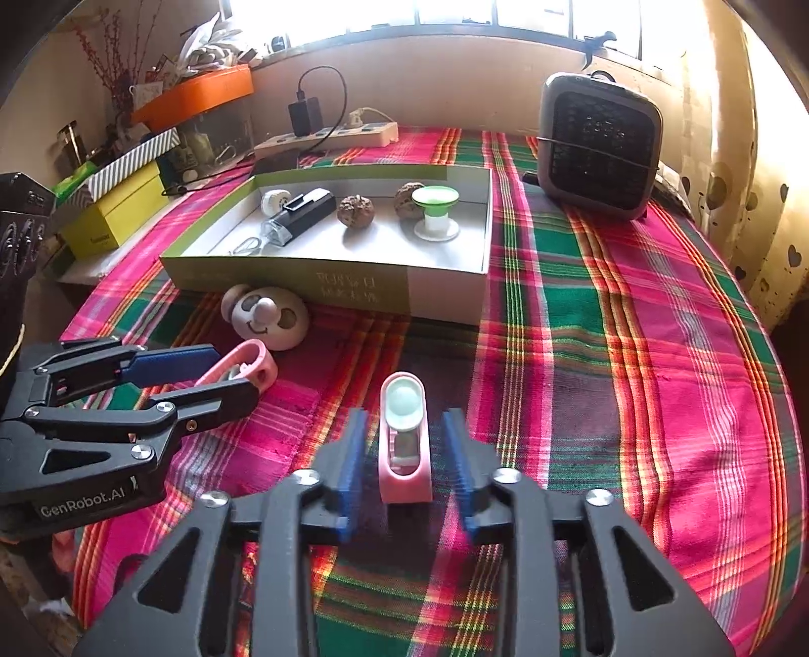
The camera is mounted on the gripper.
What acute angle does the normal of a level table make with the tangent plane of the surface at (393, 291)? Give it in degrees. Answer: 1
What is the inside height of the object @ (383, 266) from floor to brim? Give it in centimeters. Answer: 3.5
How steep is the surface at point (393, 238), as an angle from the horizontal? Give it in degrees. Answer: 1
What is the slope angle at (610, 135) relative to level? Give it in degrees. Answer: 83
